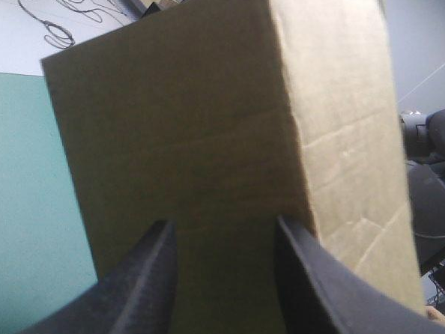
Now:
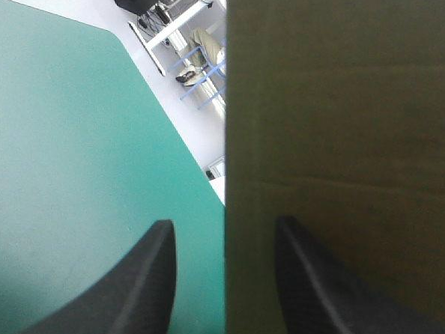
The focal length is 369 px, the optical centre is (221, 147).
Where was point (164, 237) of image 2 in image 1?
on the gripper
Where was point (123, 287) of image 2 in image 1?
on the gripper
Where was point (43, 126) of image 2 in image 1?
[43, 181]
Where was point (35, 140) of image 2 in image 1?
[35, 195]
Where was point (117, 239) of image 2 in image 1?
hidden
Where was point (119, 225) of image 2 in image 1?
hidden
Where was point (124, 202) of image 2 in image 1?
hidden
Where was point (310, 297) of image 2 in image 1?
on the gripper
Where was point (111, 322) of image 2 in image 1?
on the gripper
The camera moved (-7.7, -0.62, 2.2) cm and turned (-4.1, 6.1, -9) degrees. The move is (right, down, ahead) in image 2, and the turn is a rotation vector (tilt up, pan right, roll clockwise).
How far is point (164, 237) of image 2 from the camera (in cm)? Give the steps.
Same point in image 1: it moves with the camera, so can't triangulate
Estimated depth ≈ 10.1 cm
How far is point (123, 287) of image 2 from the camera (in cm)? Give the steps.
Same point in image 1: it moves with the camera, so can't triangulate
Estimated depth ≈ 7.9 cm
